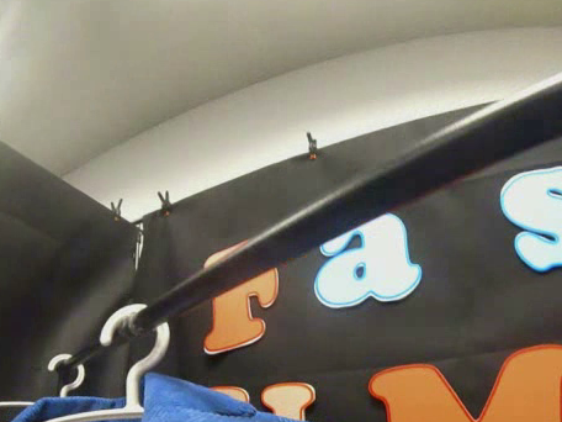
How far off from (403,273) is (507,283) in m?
0.22

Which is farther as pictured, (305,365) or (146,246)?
(146,246)

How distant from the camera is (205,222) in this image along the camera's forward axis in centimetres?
120.8

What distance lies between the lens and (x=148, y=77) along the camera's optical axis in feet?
7.19

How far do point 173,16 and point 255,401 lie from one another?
207.7cm

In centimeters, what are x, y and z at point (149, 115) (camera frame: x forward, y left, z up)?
(243.7, 83.8, 74.7)

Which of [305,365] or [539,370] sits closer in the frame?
[539,370]

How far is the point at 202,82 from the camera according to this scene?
7.447 ft

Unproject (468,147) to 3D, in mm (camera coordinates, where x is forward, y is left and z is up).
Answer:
(116, -60, 26)

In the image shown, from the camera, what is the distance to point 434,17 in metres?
1.84

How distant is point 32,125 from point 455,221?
268.5cm

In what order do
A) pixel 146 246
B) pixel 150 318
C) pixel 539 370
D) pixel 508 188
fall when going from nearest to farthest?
pixel 150 318 < pixel 539 370 < pixel 508 188 < pixel 146 246

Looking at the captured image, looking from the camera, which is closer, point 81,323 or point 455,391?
point 455,391

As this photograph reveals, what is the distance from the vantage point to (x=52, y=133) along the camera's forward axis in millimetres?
2415

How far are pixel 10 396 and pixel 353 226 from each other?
0.95m

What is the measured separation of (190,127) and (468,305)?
194.1 cm

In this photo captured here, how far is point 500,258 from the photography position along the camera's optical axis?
26.39 inches

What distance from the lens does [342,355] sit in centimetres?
74.3

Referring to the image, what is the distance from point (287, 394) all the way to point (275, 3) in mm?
2027

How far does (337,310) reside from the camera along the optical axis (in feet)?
2.67

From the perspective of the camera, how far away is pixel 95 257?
43.07 inches

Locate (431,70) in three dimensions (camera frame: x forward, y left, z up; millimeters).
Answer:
(1682, -699, 791)

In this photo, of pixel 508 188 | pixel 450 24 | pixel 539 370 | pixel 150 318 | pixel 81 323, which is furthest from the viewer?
pixel 450 24
